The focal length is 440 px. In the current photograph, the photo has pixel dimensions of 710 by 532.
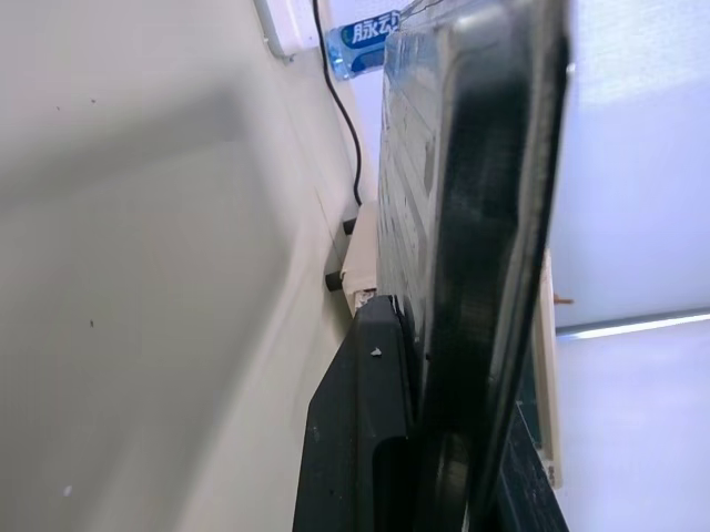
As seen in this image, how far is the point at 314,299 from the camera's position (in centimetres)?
36.2

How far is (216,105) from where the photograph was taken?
24.8cm

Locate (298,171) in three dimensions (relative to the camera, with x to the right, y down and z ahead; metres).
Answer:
(-0.049, -0.085, 0.383)

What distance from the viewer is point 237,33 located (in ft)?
0.982

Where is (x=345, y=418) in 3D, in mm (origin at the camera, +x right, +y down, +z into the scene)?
(-1, 23, 66)

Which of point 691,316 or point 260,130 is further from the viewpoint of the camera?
point 691,316

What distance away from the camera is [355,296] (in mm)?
377

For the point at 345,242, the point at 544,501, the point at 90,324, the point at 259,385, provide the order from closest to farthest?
the point at 544,501 → the point at 90,324 → the point at 259,385 → the point at 345,242

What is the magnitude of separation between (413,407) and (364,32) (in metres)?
0.569

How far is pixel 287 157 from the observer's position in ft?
1.179

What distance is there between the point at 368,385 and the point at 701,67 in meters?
0.958

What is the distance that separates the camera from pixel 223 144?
0.249 metres

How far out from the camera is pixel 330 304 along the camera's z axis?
40.4cm

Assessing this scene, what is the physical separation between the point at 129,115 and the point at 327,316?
251 millimetres

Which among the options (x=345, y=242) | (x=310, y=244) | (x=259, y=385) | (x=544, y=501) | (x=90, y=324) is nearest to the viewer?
(x=544, y=501)

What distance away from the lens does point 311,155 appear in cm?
42.9

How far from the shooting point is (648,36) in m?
0.727

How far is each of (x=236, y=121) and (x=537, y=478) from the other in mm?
263

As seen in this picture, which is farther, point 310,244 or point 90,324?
point 310,244

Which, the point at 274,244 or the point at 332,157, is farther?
the point at 332,157

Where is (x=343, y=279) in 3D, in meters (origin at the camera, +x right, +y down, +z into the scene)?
(-0.010, 0.010, 0.379)

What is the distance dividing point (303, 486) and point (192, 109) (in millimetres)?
210

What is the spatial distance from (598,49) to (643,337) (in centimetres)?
56.7
